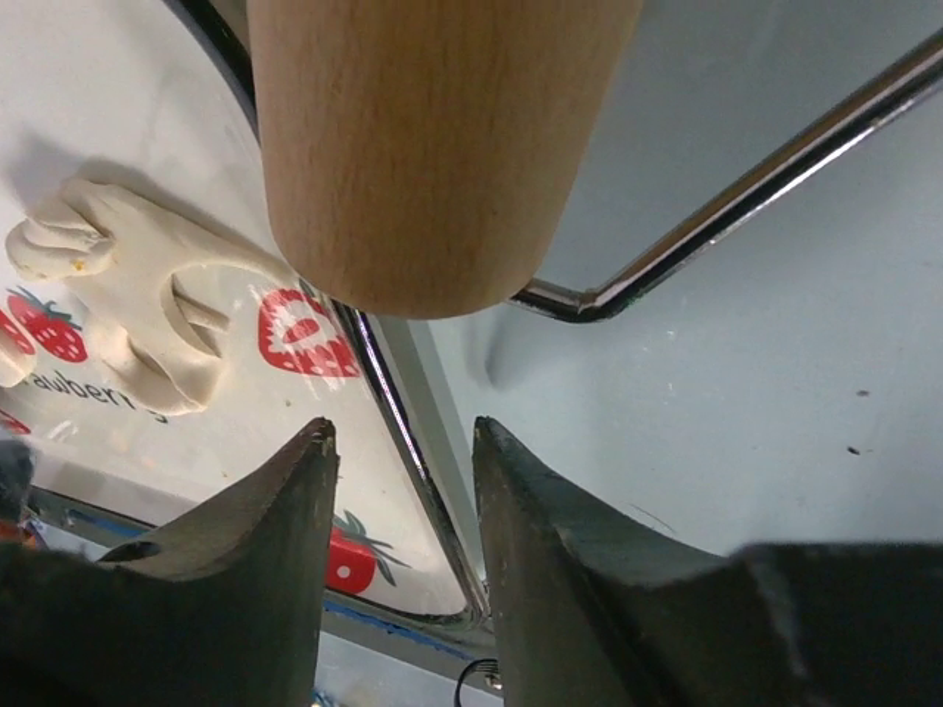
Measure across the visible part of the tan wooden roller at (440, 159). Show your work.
Actual span ≈ 3.7 cm
Edges: (263, 159), (581, 159)
Span in pixels = 581 - 263 = 318 px
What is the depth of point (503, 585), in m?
0.100
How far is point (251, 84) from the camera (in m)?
0.094
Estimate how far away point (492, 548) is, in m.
0.112
